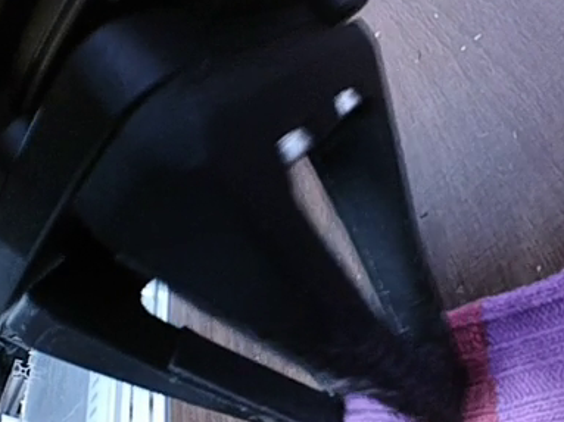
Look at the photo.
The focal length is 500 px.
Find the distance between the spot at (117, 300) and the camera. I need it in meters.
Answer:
That's 0.085 m.
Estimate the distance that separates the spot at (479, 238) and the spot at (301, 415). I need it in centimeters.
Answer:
My estimate is 5.7 cm.
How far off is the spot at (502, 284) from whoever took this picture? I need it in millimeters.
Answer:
It's about 100 mm away.
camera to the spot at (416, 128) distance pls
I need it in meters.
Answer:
I'd estimate 0.146 m.
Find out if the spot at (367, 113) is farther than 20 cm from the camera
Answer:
no
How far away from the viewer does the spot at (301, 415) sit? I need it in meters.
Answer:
Depth: 0.094 m.
